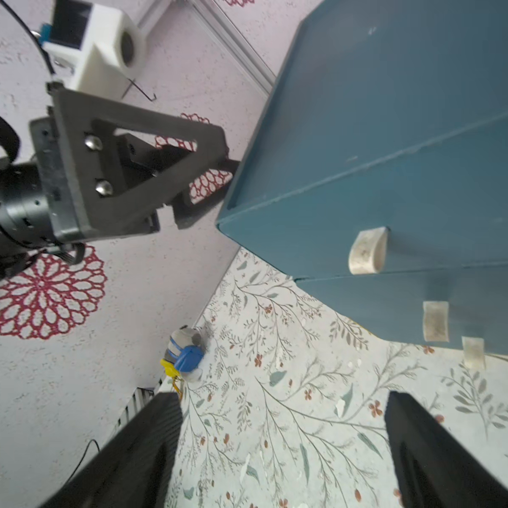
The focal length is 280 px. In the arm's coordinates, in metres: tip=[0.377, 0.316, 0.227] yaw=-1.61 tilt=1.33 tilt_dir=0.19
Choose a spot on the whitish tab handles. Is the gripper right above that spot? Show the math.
Whitish tab handles: at (368, 250)
Going straight down, the gripper lands at: (477, 487)
Gap right in the image ≈ 0.037 m, ignoring height (the point only appears left of the landing spot because of the viewpoint)
Gap up in the image ≈ 0.057 m
Image right, in the arm's axes = (cos(yaw), sin(yaw)) = (cos(-1.61), sin(-1.61)) = (-0.039, -0.999)
Image up, in the arm's axes = (-sin(yaw), cos(yaw)) = (0.999, -0.039)
Move = gap right × image right + gap up × image up = 0.037 × (-0.039, -0.999) + 0.057 × (0.999, -0.039) = (0.056, -0.039) m
Goal = tip + move = (0.377, 0.316) + (0.056, -0.039) = (0.433, 0.277) m
Distance to move = √(0.056² + (-0.039)²) = 0.068 m
Lined up (within 0.02 m)? 0.068 ≥ 0.02, so no
